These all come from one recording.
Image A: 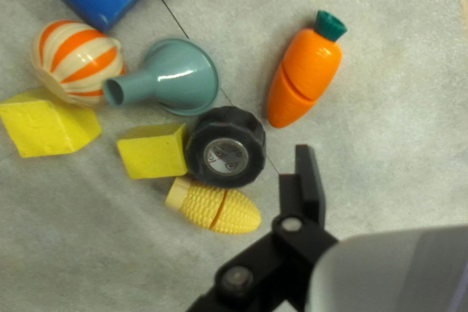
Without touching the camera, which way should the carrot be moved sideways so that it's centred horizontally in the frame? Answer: Left
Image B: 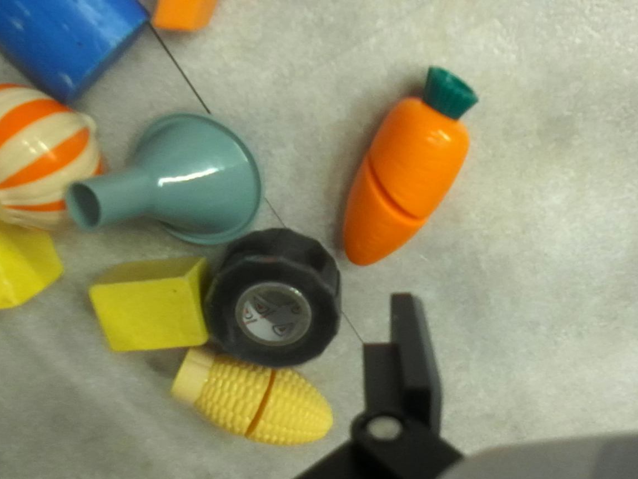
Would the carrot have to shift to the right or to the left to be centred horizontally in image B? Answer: Left
